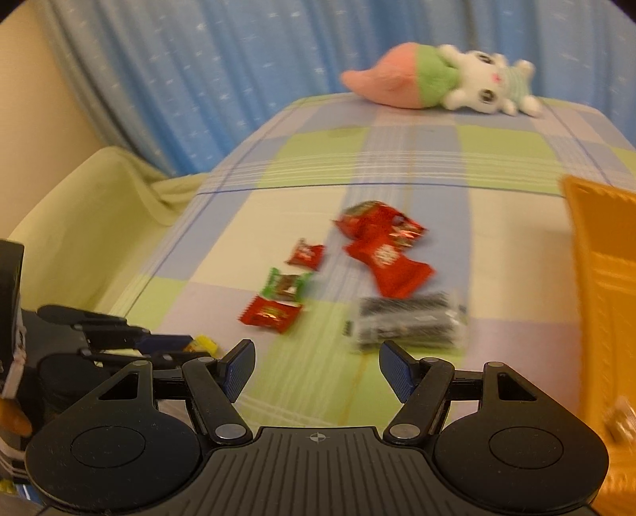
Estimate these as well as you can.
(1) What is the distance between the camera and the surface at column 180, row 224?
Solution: Approximately 42.6cm.
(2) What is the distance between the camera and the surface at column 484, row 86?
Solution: Approximately 36.8cm.
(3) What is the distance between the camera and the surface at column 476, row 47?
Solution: Approximately 46.0cm.
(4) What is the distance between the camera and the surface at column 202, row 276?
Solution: Approximately 32.8cm.
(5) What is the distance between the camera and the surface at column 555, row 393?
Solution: Approximately 14.4cm.
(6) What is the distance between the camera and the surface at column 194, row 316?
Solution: Approximately 29.0cm.
